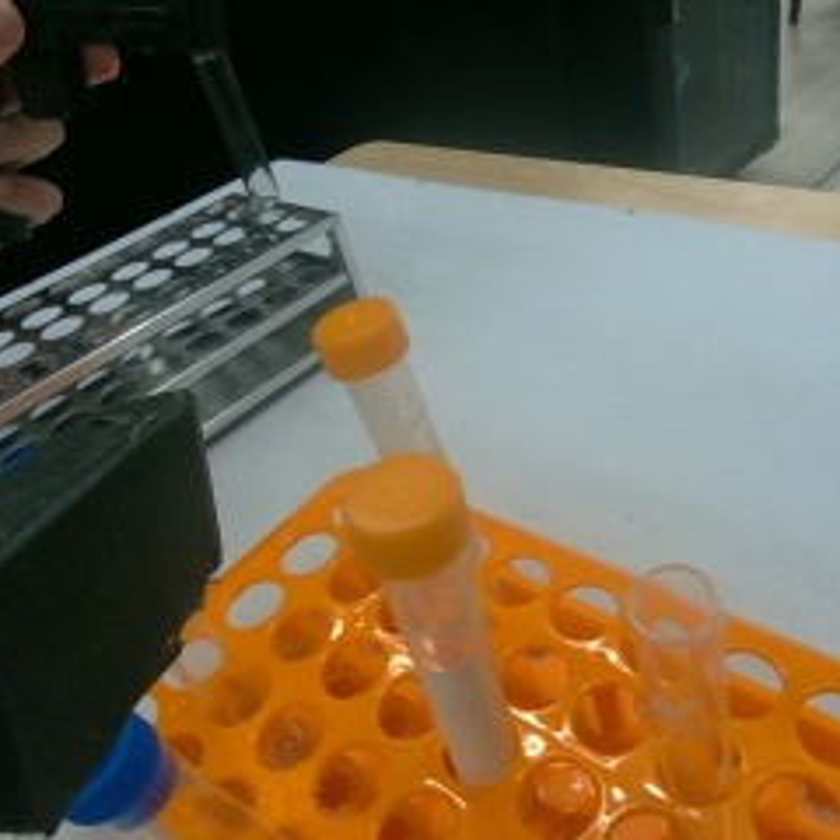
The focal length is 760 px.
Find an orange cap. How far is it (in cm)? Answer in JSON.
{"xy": [362, 341], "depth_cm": 17.3}
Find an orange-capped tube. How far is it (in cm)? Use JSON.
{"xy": [407, 523], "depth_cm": 12.1}
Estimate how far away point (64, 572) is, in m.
0.06
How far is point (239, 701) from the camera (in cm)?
20.5
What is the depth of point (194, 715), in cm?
19.8
